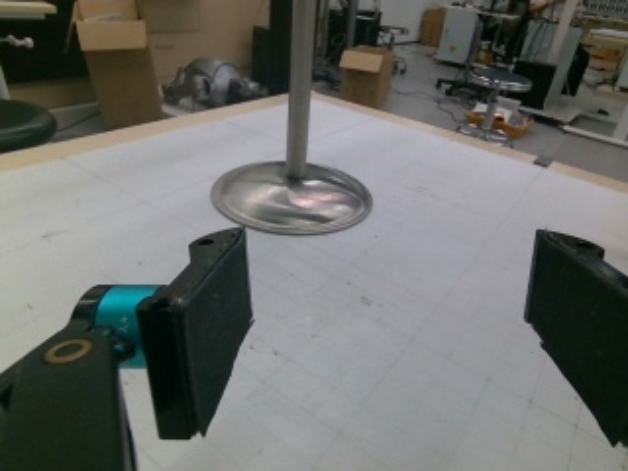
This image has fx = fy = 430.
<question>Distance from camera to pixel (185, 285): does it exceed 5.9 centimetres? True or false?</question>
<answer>True.</answer>
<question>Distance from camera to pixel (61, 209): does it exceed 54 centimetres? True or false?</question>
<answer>False.</answer>
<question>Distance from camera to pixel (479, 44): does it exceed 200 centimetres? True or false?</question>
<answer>True.</answer>
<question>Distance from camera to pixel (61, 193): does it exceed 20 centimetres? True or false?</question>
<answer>True.</answer>
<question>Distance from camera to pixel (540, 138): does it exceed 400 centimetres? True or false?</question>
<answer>False.</answer>
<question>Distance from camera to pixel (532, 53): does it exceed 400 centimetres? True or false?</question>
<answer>False.</answer>
